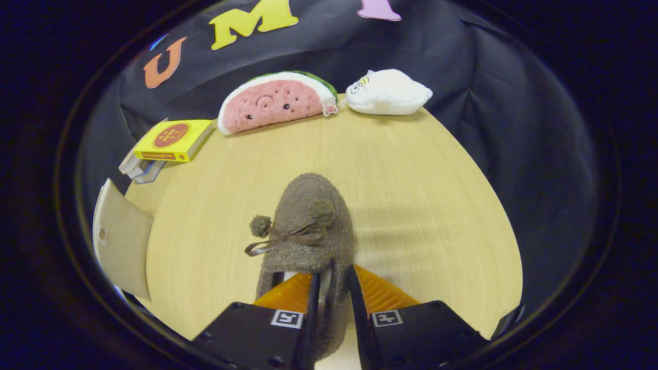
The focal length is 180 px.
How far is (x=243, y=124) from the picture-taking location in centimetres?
36.5

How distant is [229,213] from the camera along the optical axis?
0.732 feet

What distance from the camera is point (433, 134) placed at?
32.6cm

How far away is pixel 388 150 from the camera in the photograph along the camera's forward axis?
0.291m

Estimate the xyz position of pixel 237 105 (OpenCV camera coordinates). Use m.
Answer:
(-0.218, -0.215, 0.327)

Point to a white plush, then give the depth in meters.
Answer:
(389,92), 0.293 meters

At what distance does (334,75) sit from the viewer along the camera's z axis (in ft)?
1.733

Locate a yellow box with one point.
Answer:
[174, 140]

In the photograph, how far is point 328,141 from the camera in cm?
32.3

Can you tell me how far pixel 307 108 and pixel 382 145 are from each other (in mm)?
193

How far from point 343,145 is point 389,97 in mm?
157

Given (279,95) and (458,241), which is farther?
(279,95)

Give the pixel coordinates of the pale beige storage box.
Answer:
[123, 241]

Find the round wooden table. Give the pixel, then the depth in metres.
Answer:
(421, 182), 0.233 metres

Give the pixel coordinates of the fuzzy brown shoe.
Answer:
(313, 220)

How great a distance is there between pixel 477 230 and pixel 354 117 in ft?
1.216

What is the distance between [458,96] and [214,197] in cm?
87.9

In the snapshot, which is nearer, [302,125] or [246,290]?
[246,290]

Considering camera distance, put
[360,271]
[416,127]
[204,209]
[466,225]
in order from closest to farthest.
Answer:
[360,271] → [466,225] → [204,209] → [416,127]

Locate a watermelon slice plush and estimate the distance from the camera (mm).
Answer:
[275, 101], 330 mm

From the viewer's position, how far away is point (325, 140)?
32.9 cm

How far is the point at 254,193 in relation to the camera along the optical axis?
0.809 ft

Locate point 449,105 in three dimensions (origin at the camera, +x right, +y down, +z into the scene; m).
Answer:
(0.498, -0.395, 0.527)
